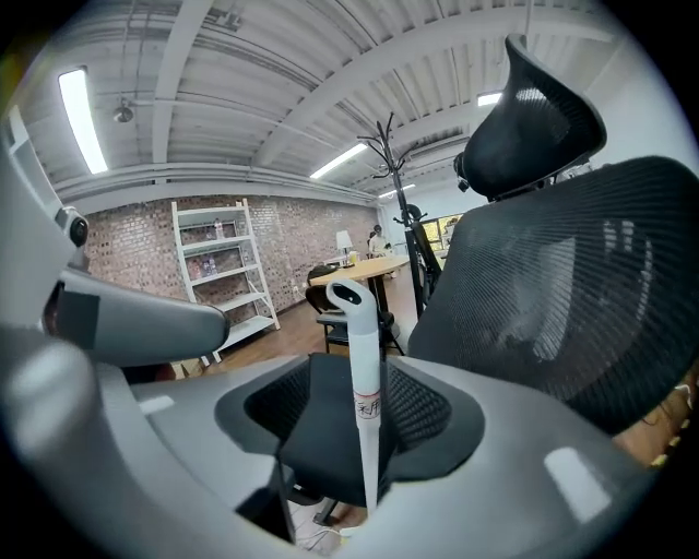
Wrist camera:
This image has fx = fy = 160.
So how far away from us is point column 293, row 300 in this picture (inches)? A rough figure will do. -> 127 in
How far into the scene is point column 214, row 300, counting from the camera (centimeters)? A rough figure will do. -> 209 cm
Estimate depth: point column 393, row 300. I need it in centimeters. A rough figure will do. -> 252 cm
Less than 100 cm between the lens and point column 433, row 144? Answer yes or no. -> No
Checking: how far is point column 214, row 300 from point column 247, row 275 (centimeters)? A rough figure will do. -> 66 cm
